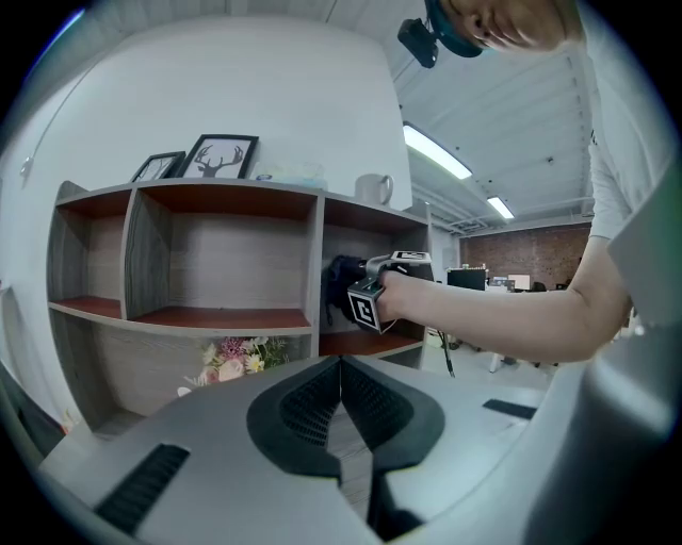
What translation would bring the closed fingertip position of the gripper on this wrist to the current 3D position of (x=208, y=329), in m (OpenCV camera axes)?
(-0.195, 0.027, 0.071)

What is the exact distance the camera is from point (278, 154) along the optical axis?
338mm

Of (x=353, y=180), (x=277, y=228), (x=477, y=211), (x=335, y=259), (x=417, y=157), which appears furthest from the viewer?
(x=477, y=211)

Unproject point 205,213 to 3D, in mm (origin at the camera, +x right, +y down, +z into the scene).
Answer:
(-294, -128, 275)

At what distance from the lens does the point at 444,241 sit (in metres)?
4.42

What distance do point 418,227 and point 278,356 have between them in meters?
0.41

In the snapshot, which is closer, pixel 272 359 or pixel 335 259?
pixel 272 359

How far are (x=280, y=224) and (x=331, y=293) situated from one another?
19.3cm

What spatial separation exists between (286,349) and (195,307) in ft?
0.71

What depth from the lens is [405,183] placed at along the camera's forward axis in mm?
495

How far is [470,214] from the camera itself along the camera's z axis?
3263 millimetres

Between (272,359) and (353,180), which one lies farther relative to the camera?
(353,180)

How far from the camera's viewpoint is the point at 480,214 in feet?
10.40

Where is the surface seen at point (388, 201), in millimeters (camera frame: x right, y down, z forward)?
(99, -149, 315)

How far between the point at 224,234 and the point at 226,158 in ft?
0.58

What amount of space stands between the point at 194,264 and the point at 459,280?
280.0 centimetres

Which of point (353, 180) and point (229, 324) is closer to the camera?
point (229, 324)

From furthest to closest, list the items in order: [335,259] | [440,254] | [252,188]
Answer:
1. [440,254]
2. [335,259]
3. [252,188]

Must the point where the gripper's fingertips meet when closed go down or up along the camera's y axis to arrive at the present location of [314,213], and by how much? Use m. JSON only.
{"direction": "up", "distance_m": 0.149}

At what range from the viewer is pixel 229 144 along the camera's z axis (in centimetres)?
27.7

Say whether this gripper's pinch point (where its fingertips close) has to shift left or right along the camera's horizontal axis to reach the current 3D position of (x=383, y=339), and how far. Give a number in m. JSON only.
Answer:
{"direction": "right", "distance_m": 0.092}

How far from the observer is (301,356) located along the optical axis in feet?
1.00

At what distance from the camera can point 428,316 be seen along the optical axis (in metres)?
0.19

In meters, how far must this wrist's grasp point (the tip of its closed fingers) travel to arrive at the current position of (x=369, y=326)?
0.13

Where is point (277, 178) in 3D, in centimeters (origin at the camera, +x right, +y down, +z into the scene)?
(-10.6, -15.7, 23.5)

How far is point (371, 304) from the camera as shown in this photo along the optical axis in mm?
209

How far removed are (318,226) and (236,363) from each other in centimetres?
25.1
